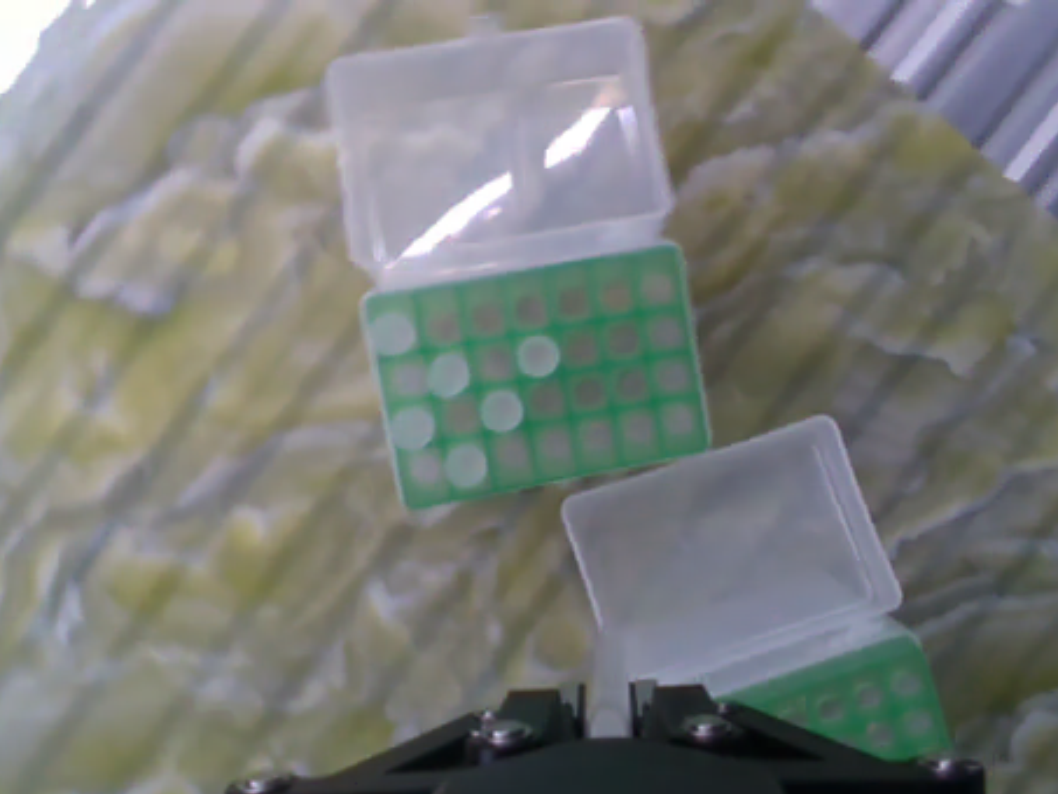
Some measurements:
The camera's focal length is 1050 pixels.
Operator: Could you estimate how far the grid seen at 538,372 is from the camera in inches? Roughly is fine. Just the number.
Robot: 16
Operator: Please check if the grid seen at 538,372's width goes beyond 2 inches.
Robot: yes
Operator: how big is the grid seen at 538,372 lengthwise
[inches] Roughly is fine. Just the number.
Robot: 5
